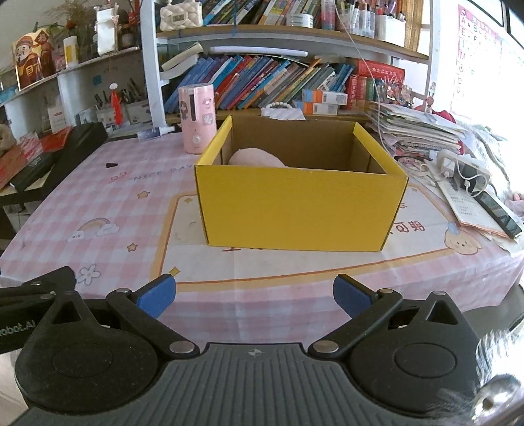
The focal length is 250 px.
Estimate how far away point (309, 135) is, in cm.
41.9
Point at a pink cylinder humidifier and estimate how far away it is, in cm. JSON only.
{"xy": [195, 98], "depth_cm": 48.0}
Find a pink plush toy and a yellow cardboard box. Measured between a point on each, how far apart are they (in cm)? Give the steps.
Pink plush toy: at (253, 157), depth ≈ 37.4 cm
Yellow cardboard box: at (337, 194), depth ≈ 25.3 cm
Gap in the image plane ≈ 11.3 cm
Depth gap = 37.4 - 25.3 = 12.1 cm
Total distance = sqrt(gap in the image plane^2 + depth gap^2) = sqrt(11.3^2 + 12.1^2) = 16.6 cm
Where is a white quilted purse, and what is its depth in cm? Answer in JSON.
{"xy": [180, 15], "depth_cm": 49.7}
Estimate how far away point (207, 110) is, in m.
0.512
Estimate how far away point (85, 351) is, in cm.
4.6
